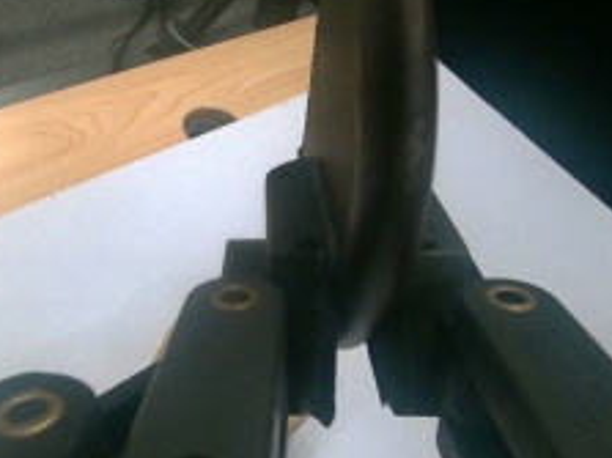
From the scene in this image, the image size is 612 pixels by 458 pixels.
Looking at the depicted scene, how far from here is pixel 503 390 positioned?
0.067 m

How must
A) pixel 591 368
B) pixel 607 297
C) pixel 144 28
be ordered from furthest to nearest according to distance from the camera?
pixel 144 28
pixel 607 297
pixel 591 368

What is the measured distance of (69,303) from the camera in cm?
32.6

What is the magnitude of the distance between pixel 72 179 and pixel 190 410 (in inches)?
14.74

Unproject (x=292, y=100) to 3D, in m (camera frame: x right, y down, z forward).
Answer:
(-0.011, -0.103, 0.489)

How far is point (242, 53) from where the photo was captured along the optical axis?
543 millimetres

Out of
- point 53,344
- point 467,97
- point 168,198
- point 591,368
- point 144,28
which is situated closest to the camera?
point 591,368

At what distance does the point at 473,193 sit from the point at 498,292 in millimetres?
424

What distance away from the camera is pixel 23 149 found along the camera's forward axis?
40.5 cm

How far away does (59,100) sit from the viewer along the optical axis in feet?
1.456

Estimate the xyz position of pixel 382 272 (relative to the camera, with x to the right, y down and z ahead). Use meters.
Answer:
(0.010, 0.006, 0.081)

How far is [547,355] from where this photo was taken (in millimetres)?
68

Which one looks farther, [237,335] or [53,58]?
[53,58]

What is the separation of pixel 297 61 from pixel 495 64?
226mm

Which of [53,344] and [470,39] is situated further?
[470,39]

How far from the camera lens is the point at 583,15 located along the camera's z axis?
582 mm

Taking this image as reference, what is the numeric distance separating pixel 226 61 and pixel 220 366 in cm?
49.4

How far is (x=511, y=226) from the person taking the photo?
0.478 meters

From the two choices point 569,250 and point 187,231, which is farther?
point 569,250

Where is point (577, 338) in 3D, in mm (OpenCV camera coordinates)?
(33, 13, 71)

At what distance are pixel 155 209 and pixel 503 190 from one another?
0.289 meters

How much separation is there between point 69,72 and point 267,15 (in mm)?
493

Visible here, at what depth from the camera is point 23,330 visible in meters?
0.308
